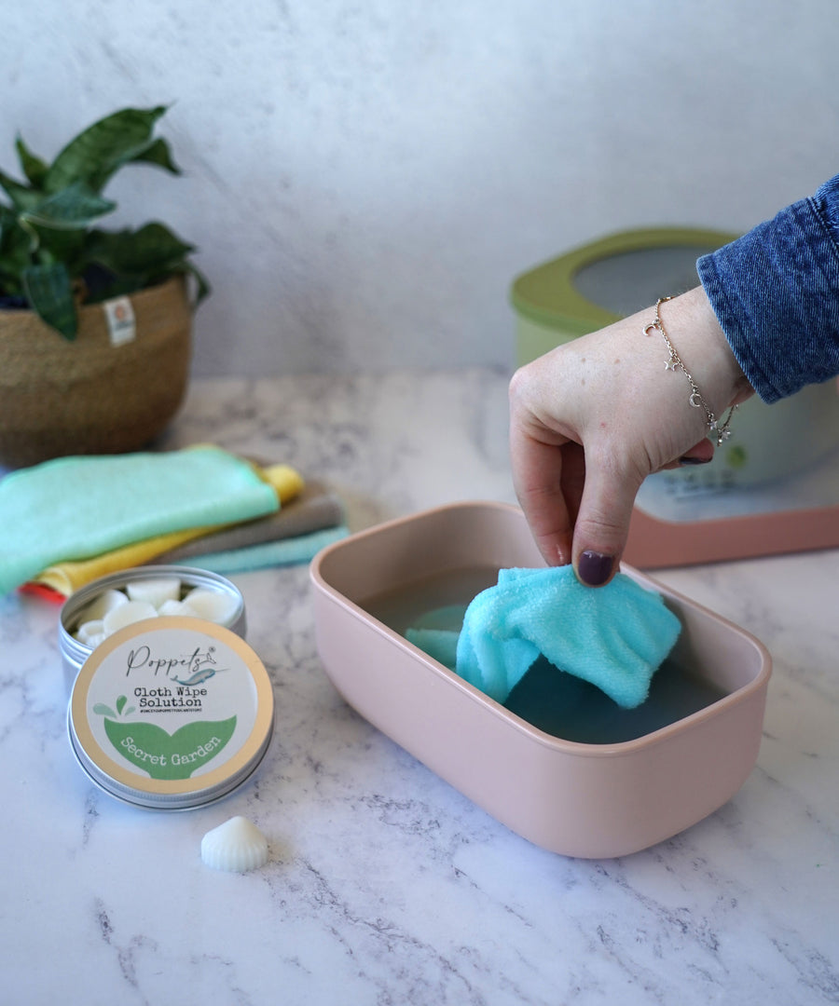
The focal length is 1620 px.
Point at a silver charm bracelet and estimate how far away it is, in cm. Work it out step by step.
Position in the image: (694, 387)
Endpoints: (655, 302), (725, 440)
Apparent span = √((725 − 655)² + (440 − 302)²) = 155 px
Real span ≈ 5.7 cm
Distance from the camera = focal length × real span ÷ apparent span = 1620 × 5.7 ÷ 155 = 59.6 cm
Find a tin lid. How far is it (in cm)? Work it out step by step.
Position in the image: (171, 713)
Endpoints: (70, 736), (271, 689)
Apparent span = √((271 − 70)² + (736 − 689)²) = 206 px
Real span ≈ 8.2 cm
Distance from the camera = focal length × real span ÷ apparent span = 1620 × 8.2 ÷ 206 = 64.5 cm
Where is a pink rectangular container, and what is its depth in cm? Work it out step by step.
Position in the image: (509, 743)
Endpoints: (311, 575), (730, 795)
Apparent span = √((730 − 311)² + (795 − 575)²) = 473 px
Real span ≈ 17.9 cm
Distance from the camera = focal length × real span ÷ apparent span = 1620 × 17.9 ÷ 473 = 61.3 cm
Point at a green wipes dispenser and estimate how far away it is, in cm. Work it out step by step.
Position in the image: (605, 284)
Endpoints: (518, 322), (736, 236)
Apparent span = √((736 − 518)² + (322 − 236)²) = 234 px
Real span ≈ 12.6 cm
Distance from the camera = focal length × real span ÷ apparent span = 1620 × 12.6 ÷ 234 = 87.2 cm
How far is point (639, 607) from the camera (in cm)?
64.5
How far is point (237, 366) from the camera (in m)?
1.06
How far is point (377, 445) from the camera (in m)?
0.96
